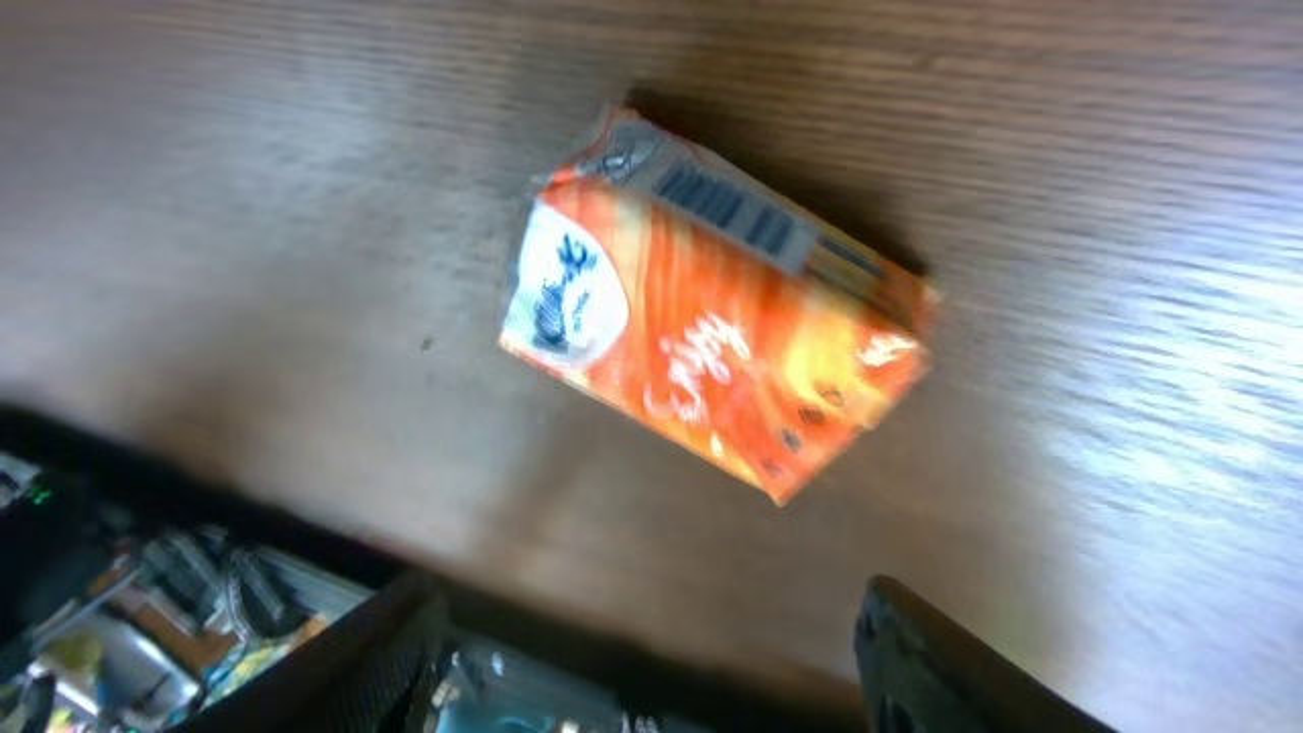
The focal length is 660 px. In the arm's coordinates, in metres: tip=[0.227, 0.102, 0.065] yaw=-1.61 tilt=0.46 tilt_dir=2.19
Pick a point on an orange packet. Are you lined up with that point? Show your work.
Orange packet: at (703, 306)
Going straight down, the gripper lands at: (740, 387)
Gap right in the image ≈ -0.009 m
Gap up in the image ≈ 0.017 m
Image right, in the arm's axes = (cos(yaw), sin(yaw)) = (cos(-1.61), sin(-1.61)) = (-0.039, -0.999)
Image up, in the arm's axes = (-sin(yaw), cos(yaw)) = (0.999, -0.039)
Move = gap right * image right + gap up * image up = -0.009 * (-0.039, -0.999) + 0.017 * (0.999, -0.039) = (0.017, 0.008) m
Goal = tip + move = (0.227, 0.102) + (0.017, 0.008) = (0.244, 0.110) m
Length of the move = sqrt(0.017^2 + 0.008^2) = 0.019 m
Lined up (within 0.02 m)? 0.019 < 0.02, so yes
